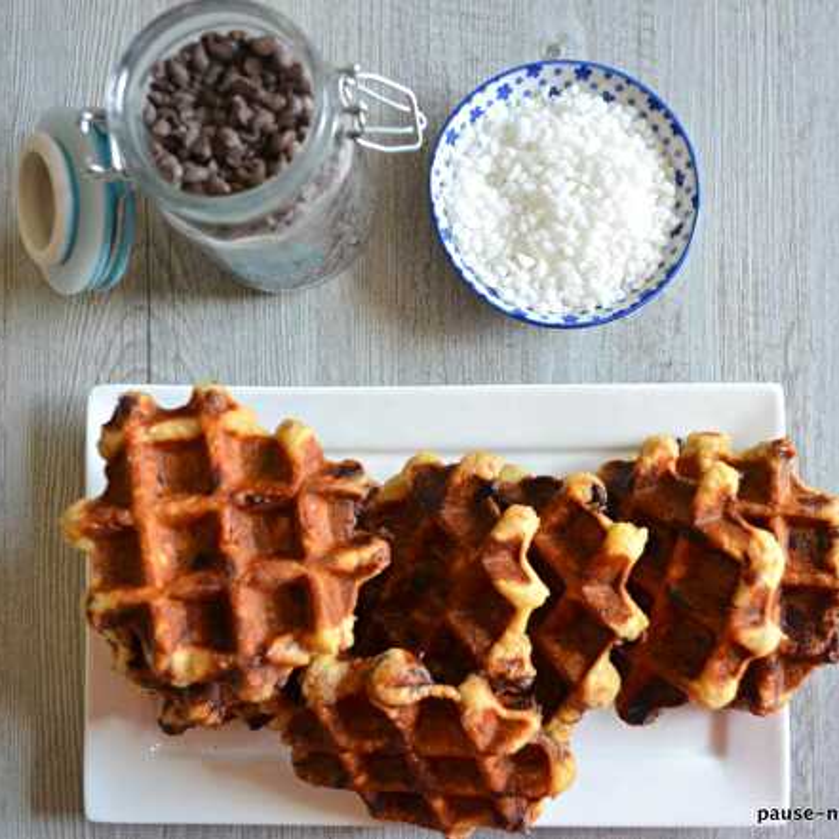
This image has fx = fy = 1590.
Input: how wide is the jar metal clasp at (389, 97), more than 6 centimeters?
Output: no
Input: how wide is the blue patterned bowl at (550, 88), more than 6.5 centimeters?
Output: yes
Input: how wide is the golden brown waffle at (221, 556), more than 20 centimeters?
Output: no
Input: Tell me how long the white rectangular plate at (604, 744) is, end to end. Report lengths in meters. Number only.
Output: 0.326
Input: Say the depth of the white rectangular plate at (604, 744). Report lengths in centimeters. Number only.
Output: 69.2
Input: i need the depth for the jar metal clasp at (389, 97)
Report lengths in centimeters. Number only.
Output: 72.8
